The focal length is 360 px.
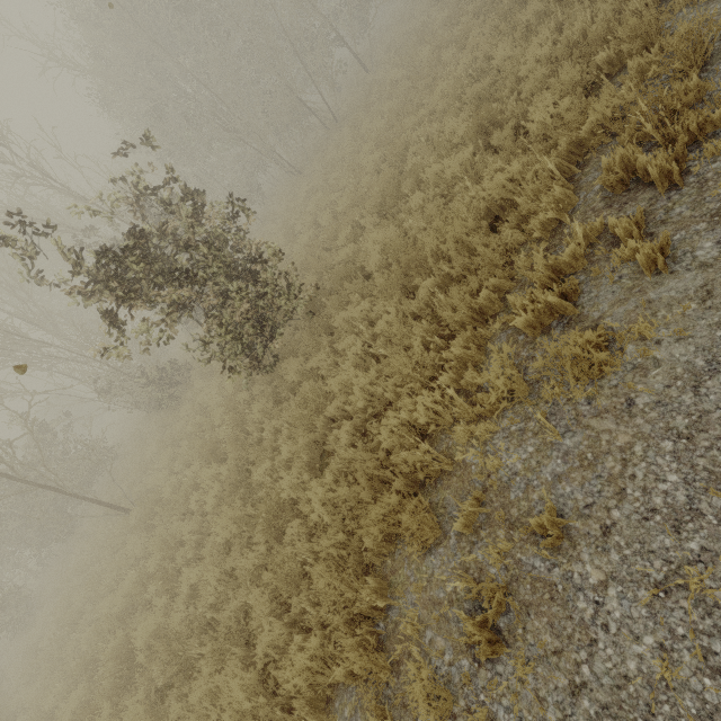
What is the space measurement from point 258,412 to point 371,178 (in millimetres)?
7843

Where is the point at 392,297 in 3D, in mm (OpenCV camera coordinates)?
(574, -1118, 6445)

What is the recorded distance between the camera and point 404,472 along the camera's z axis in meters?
4.11

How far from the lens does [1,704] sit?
1133 centimetres

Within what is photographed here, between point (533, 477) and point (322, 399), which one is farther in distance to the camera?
point (322, 399)

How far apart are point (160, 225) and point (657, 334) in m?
7.36

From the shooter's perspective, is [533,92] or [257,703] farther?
[533,92]

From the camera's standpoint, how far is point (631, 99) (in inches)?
158

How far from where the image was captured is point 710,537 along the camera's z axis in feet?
7.14

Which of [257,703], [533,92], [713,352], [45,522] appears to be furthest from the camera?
[45,522]

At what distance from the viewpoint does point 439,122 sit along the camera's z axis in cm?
895

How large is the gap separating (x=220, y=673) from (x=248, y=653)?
1.26 ft

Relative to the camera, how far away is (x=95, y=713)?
637 cm

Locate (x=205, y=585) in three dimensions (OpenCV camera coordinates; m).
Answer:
(-2.52, 3.66, 5.87)

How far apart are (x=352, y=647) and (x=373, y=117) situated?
52.5 feet

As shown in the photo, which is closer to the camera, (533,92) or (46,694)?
(533,92)

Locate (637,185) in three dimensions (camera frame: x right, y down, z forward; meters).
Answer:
(2.92, -1.85, 3.80)

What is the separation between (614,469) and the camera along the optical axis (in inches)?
107

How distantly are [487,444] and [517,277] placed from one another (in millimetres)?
2190

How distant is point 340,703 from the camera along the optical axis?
345cm

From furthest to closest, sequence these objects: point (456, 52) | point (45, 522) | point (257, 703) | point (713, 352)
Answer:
1. point (45, 522)
2. point (456, 52)
3. point (257, 703)
4. point (713, 352)

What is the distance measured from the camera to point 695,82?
11.9ft

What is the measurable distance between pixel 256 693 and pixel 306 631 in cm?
78
